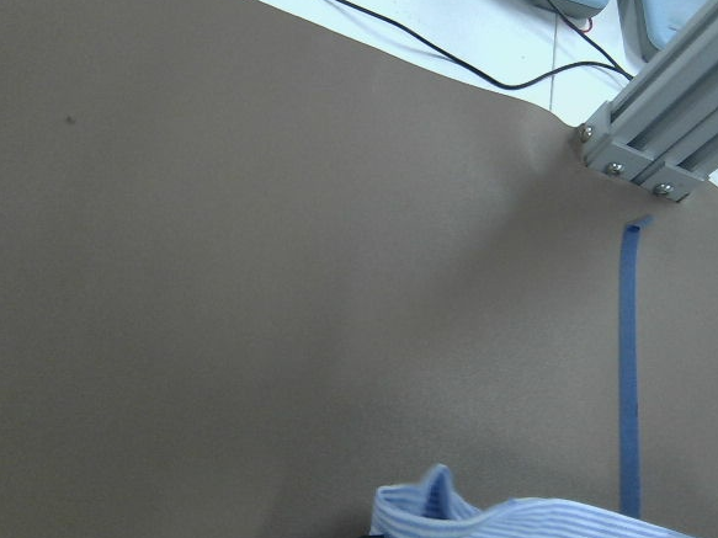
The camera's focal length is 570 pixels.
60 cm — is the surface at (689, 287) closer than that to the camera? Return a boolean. True
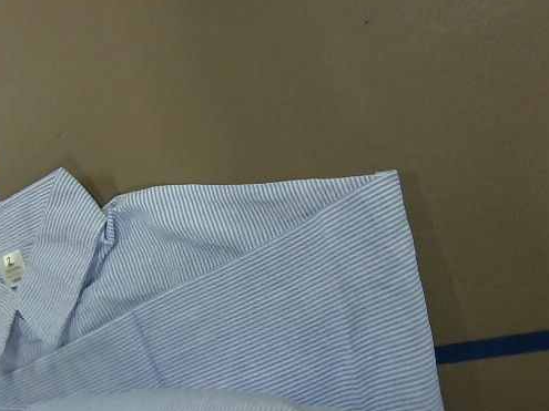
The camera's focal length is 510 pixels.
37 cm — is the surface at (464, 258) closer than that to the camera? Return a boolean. True
